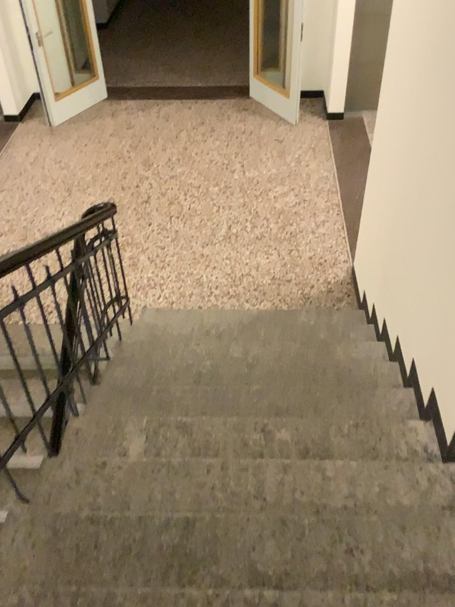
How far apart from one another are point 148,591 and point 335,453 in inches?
38.2

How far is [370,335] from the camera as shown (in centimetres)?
371

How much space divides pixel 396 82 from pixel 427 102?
2.15 feet

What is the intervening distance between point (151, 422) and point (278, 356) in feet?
3.17

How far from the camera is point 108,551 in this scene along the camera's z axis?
6.22ft

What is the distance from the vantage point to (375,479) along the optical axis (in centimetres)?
226

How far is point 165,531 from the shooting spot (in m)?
1.99

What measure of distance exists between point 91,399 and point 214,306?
1.52 m

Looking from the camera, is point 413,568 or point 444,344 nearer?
point 413,568

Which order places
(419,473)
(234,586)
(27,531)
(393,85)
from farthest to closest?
(393,85) > (419,473) > (27,531) > (234,586)

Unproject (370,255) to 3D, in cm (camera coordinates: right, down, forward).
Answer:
(97, -33, 411)

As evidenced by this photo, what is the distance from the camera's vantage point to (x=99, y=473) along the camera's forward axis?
2.32 meters

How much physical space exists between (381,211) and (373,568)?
2345mm

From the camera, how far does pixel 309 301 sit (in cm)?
435

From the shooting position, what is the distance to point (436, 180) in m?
2.52

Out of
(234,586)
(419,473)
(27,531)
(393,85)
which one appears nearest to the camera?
(234,586)

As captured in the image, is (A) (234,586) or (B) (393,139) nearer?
(A) (234,586)

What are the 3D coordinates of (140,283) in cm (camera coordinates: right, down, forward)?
(-66, -15, 456)

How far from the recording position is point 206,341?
360cm

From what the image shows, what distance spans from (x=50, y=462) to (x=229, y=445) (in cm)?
70

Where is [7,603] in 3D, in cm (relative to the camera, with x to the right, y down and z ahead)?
(-60, 82, 170)

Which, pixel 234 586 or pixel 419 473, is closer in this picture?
pixel 234 586

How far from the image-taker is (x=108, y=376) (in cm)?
313
